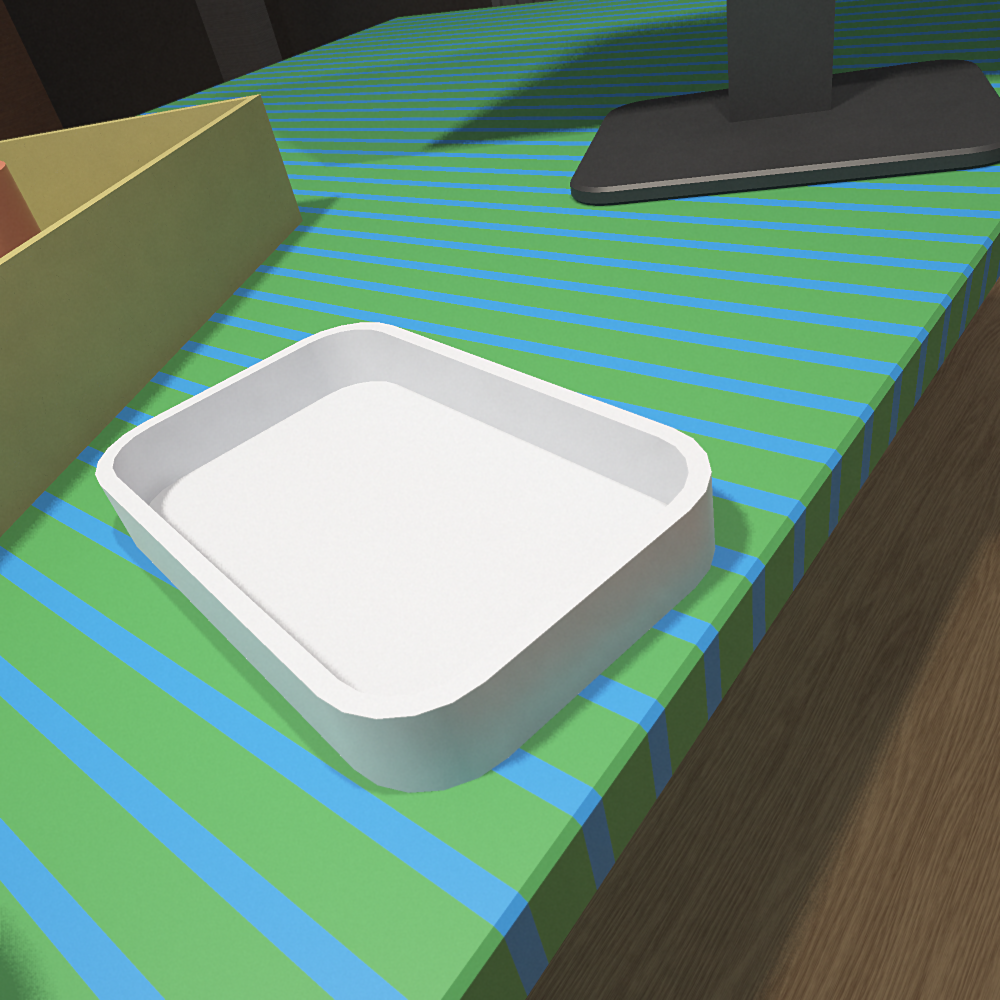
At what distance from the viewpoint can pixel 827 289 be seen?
1.086 ft

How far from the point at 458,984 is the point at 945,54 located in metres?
0.626

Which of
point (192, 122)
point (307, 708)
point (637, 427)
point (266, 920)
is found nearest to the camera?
point (266, 920)

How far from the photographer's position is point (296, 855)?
17.9cm

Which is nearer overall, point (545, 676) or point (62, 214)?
point (545, 676)

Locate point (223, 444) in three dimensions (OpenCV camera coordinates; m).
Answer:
(-0.102, -0.020, 0.312)

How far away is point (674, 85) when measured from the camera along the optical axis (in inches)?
24.51

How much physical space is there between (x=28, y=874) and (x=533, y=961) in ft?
0.371

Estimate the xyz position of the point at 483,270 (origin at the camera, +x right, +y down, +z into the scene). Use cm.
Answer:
(-0.8, -11.2, 41.3)

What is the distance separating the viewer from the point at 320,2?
10.921ft

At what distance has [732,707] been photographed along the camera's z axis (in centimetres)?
95.1

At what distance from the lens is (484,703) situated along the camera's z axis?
17.5 cm

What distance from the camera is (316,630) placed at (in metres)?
0.228

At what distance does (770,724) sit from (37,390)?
81.7 cm

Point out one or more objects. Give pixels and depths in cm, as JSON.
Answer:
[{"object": "tray", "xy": [416, 540], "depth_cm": 25.1}]

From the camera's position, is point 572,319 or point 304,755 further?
point 572,319

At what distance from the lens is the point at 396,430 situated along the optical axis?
303mm

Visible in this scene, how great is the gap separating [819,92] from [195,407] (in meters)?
0.385
